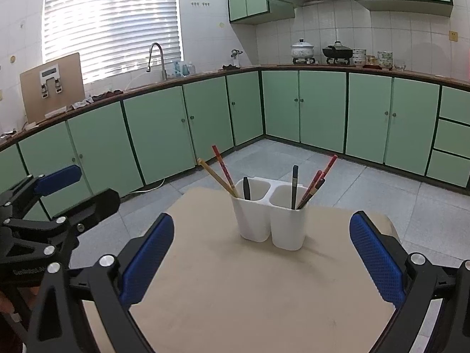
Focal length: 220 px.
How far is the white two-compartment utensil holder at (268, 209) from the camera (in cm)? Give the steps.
True size ≈ 14.2 cm
Opposite edges: (233, 207), (306, 219)
Apparent size = √((306 - 233)² + (219 - 207)²) = 74 px
Depth = focal length · true size / apparent size = 220 · 14.2 / 74 = 42.2 cm
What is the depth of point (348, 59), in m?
1.76
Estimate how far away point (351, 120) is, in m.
1.66
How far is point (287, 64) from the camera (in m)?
2.05
